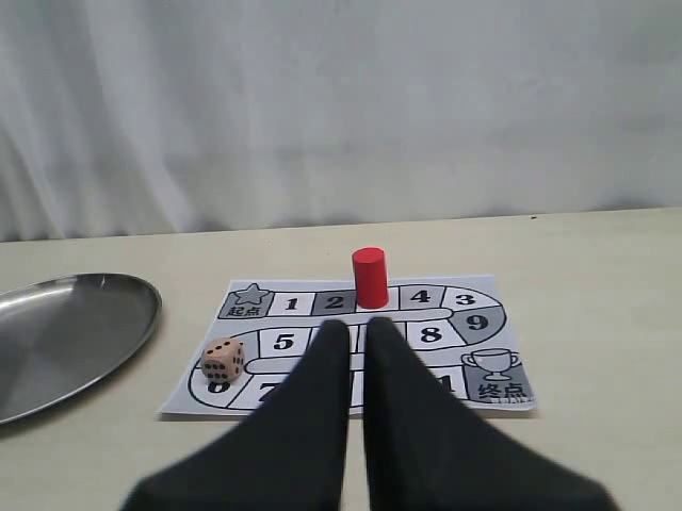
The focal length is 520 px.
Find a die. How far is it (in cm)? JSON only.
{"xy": [222, 360], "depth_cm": 44.8}
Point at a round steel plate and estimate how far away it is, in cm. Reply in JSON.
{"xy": [63, 331], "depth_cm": 56.8}
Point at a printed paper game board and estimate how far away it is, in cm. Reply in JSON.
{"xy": [486, 396], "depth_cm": 40.8}
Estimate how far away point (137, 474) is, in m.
0.381
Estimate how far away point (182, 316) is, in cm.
56.9
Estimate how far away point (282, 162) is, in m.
0.728
